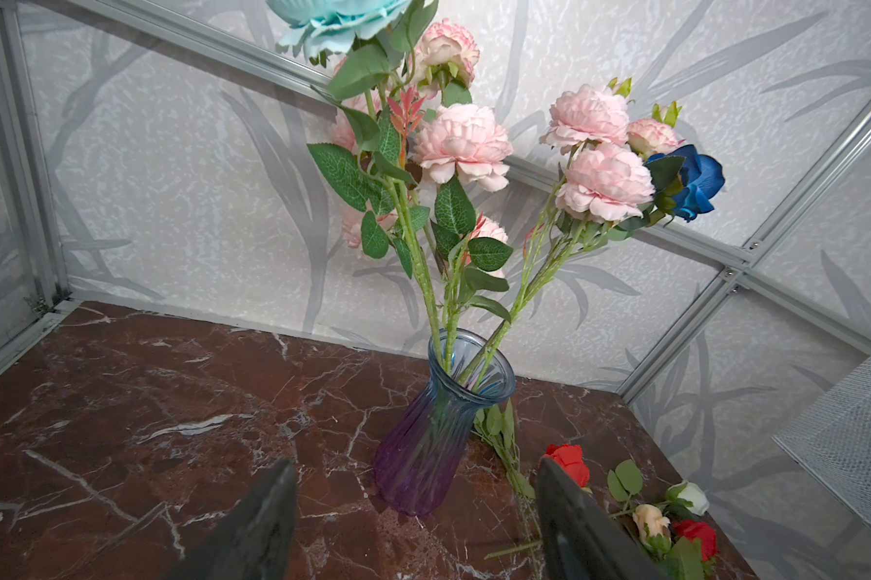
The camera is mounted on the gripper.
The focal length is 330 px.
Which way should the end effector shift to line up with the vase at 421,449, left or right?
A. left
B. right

B. right

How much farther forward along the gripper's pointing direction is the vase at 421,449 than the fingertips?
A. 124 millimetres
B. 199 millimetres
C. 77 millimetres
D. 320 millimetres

B. 199 millimetres

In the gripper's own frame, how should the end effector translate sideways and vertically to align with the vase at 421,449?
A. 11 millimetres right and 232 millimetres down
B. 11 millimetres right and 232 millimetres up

A. 11 millimetres right and 232 millimetres down

